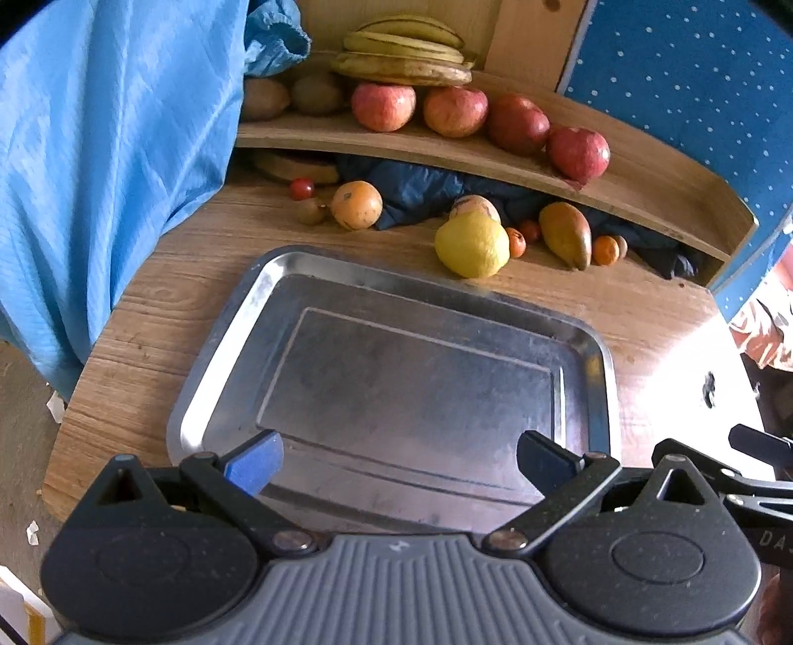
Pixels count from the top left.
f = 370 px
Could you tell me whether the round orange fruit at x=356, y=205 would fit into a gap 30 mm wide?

No

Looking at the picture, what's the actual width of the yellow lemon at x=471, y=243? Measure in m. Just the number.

0.065

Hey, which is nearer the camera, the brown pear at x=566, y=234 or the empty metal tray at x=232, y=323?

empty metal tray

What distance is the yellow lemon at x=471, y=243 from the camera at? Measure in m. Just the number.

0.308

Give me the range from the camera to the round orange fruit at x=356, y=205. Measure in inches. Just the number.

13.1

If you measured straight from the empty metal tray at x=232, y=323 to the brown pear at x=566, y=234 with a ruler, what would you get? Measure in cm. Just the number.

33.5

